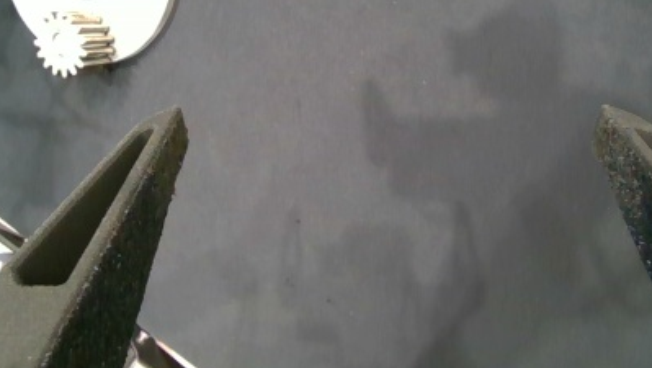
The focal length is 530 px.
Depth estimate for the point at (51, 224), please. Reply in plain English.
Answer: Close to 8.9 cm.
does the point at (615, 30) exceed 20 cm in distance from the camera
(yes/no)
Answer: Yes
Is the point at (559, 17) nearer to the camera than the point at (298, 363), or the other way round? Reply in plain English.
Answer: The point at (559, 17) is nearer.
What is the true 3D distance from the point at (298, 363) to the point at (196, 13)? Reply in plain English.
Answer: About 25.4 cm apart.
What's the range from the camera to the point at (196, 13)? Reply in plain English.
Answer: Roughly 34.1 cm from the viewpoint.
